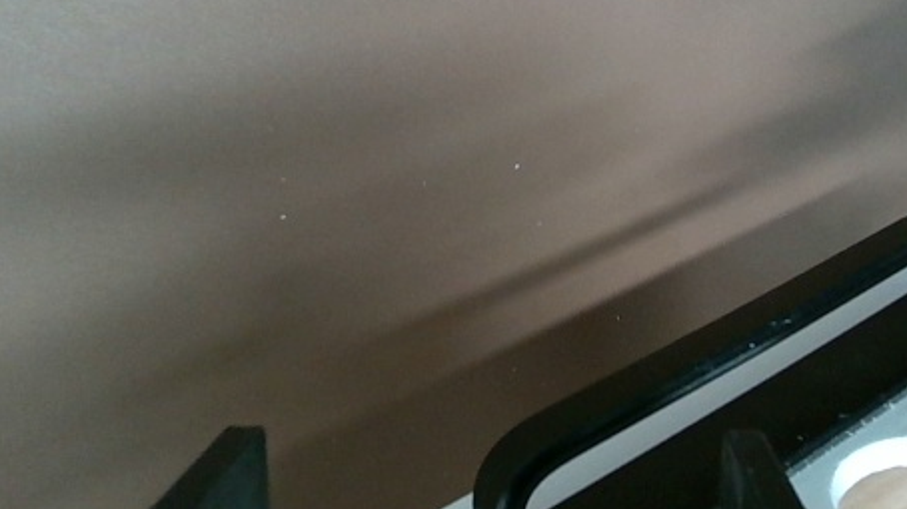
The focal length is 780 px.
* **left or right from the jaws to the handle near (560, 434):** Right.
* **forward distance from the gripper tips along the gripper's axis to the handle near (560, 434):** 1 centimeter.
